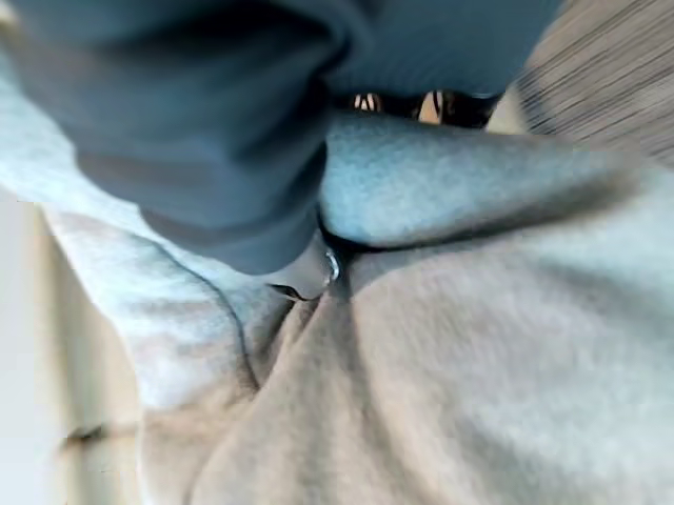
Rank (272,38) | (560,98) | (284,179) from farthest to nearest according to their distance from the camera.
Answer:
(560,98) → (284,179) → (272,38)

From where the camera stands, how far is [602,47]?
1.610 feet

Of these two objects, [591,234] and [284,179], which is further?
[591,234]

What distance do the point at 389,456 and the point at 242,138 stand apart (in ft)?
0.300

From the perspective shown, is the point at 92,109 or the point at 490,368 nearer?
the point at 92,109

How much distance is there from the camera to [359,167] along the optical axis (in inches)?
3.18

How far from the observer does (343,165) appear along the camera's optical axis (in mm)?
82

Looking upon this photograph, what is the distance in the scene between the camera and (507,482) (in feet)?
0.276

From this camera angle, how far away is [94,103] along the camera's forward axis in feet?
0.137

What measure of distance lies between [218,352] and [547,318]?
0.325ft

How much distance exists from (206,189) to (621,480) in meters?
0.115

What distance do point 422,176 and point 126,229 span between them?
0.075 m

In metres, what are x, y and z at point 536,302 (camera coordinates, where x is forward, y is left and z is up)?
(0.090, -0.058, -0.009)

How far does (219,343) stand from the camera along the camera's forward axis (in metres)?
0.111

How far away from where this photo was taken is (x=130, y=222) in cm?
8.0

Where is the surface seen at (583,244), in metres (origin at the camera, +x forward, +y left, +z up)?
(0.084, -0.066, 0.006)

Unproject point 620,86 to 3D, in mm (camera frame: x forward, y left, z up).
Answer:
(485, -443, 268)

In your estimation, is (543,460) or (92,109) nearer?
(92,109)

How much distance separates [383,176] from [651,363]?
0.280ft

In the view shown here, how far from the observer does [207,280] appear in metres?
0.099

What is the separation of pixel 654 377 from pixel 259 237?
0.106 m

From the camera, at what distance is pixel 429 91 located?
6.6 centimetres

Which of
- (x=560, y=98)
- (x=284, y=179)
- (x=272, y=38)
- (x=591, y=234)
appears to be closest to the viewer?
(x=272, y=38)
